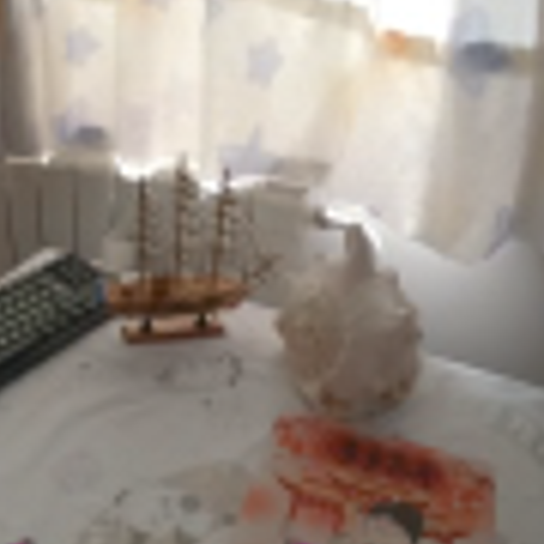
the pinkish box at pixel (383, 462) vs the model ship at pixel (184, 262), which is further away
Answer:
It would be the model ship.
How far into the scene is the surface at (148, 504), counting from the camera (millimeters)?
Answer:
Approximately 430 millimeters.
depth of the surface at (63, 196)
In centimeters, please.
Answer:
About 92.9 centimeters from the camera.
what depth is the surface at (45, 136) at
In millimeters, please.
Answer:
The depth is 875 millimeters.
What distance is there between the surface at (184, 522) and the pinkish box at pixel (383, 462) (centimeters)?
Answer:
22.3 centimeters or so.
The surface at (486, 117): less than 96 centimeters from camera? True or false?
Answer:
True.
